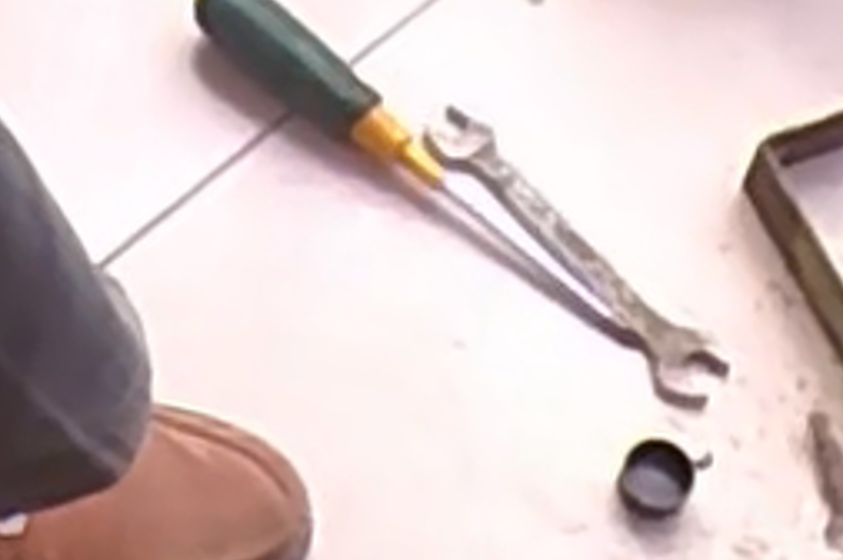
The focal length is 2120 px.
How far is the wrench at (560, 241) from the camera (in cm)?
86.8
